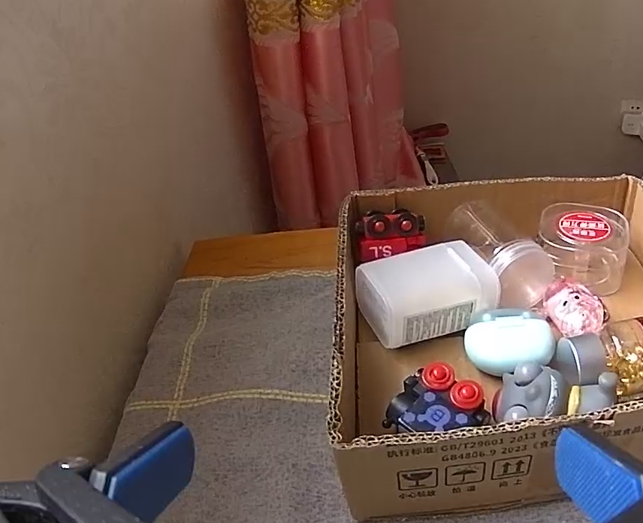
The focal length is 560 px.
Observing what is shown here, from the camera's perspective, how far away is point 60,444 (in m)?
0.325

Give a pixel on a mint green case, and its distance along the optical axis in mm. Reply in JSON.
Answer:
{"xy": [507, 340], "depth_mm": 337}

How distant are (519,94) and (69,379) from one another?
1317mm

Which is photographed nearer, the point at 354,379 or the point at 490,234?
the point at 354,379

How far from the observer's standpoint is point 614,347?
29.6 centimetres

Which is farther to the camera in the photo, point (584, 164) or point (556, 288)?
point (584, 164)

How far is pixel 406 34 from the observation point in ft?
4.269

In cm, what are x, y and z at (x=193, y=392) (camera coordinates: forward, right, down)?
(39.1, -9.4, 9.3)

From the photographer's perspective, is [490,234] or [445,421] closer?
[445,421]

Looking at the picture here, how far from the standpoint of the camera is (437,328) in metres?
0.363

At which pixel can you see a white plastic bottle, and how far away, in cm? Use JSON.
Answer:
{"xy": [426, 291], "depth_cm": 35.6}

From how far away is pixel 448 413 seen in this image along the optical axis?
298mm

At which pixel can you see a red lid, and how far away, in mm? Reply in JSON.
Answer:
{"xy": [583, 232], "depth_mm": 398}

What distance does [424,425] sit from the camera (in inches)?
11.59

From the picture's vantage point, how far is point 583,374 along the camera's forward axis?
0.289 metres

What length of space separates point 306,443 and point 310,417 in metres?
0.021

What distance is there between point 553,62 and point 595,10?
18.1cm

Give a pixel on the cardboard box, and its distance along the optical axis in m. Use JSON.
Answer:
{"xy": [532, 467], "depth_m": 0.258}

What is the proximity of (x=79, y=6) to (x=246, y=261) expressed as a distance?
0.275 metres

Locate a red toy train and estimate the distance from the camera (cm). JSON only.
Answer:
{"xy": [391, 234], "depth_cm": 42.8}

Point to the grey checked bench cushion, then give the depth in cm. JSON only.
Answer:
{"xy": [247, 391], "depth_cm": 38.2}

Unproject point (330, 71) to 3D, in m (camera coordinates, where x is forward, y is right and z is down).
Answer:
(0.714, 0.009, -0.252)

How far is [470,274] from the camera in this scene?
1.203 ft
